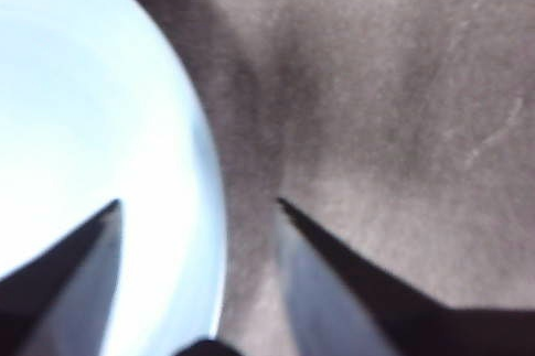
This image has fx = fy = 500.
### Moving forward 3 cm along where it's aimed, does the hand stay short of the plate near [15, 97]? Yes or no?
yes

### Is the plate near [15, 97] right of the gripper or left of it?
left

